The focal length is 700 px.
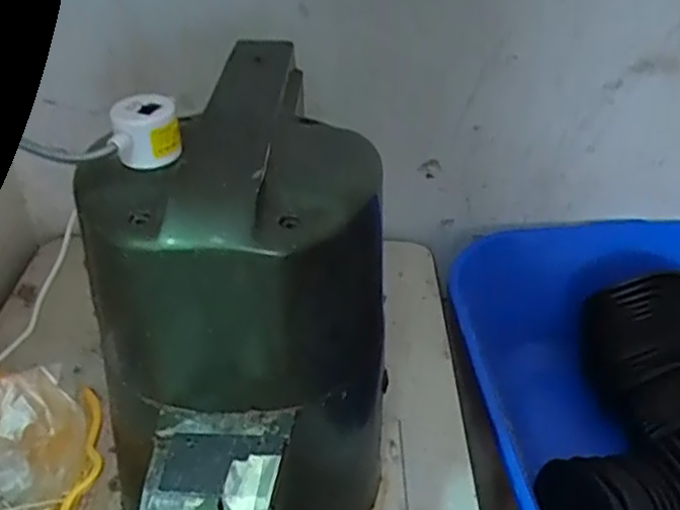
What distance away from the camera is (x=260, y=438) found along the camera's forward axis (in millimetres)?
434

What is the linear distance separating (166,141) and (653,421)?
65.9cm

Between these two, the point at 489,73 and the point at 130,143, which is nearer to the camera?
the point at 130,143

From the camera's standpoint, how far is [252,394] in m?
0.447

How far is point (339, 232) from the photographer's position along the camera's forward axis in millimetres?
408

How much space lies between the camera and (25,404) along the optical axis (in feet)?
1.942

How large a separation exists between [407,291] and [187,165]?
1.516 feet

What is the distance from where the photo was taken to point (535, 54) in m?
0.675

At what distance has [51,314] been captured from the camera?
0.716 meters

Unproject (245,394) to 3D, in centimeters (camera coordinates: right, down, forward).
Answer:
(-6.1, 8.9, 44.8)

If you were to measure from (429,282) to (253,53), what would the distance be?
39.4 centimetres

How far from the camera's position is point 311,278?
0.403 metres

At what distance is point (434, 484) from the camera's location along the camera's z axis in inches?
24.63

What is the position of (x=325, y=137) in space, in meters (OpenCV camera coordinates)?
(-0.010, -0.078, 0.465)

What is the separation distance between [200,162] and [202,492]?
0.633ft

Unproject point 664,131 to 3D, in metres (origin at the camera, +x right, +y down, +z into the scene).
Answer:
(0.402, -0.154, 0.866)

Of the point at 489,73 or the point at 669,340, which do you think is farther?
the point at 669,340

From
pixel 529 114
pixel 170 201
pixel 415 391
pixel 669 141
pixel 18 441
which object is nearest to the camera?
pixel 170 201

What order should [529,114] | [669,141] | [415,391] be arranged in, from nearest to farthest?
1. [415,391]
2. [529,114]
3. [669,141]

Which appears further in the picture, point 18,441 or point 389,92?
point 389,92

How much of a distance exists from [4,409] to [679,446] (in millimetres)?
665

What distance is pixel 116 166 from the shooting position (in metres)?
0.425

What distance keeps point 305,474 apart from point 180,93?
1.421ft
